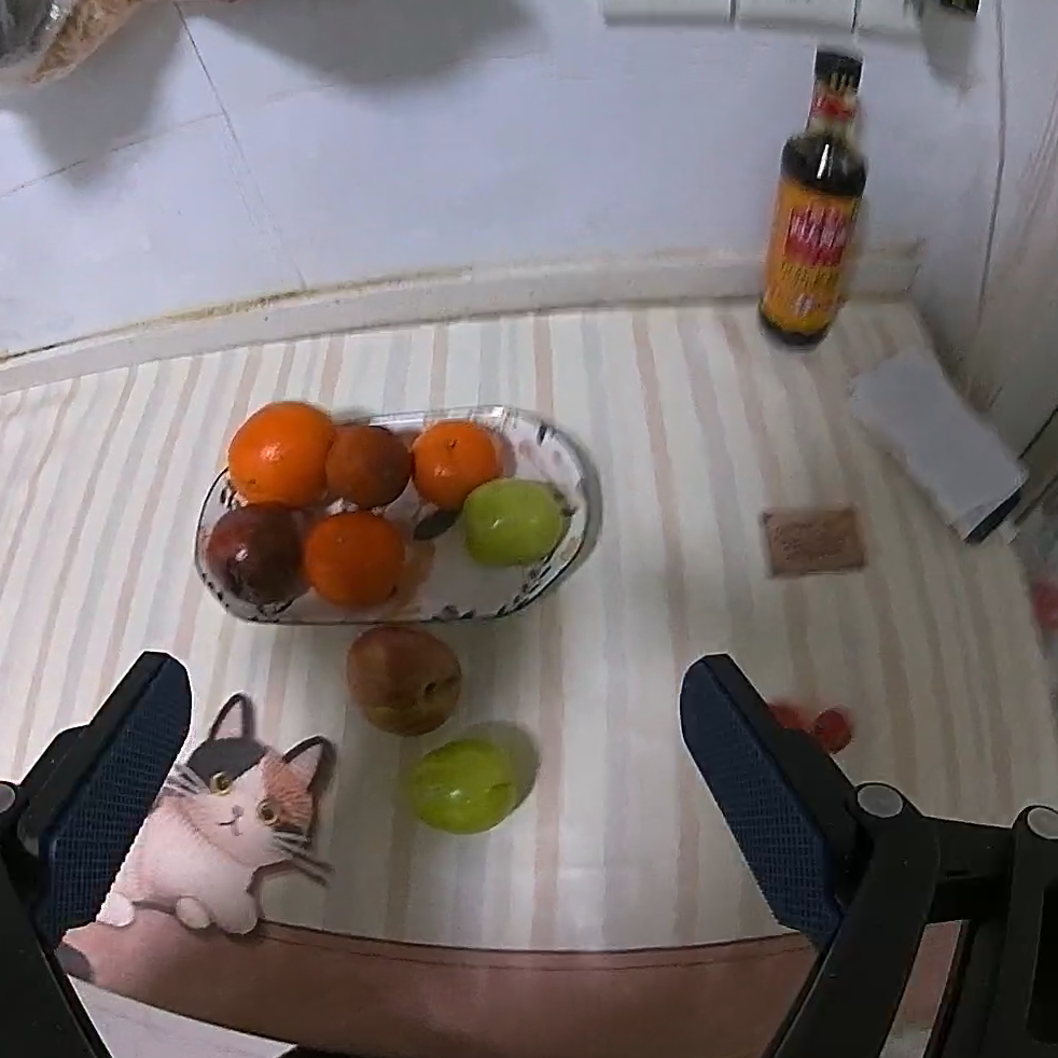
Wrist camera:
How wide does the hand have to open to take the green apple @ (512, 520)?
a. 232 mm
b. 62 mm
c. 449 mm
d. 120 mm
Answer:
b.
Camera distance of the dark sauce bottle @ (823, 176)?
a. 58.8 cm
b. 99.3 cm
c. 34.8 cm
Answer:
c.
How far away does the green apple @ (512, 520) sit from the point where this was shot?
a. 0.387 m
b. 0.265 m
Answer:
a.
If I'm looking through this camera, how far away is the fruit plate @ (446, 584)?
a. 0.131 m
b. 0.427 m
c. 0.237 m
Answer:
b.
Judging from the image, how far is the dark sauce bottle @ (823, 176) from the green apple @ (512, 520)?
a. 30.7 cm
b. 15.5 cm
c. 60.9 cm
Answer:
a.
